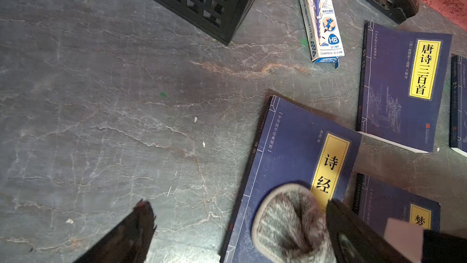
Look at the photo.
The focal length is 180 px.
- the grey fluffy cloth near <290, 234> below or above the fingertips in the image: below
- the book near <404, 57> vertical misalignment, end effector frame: up: 27 millimeters
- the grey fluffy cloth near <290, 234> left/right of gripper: right
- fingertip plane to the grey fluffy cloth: 56 millimeters
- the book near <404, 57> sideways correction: right: 280 millimeters
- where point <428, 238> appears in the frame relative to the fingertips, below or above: below
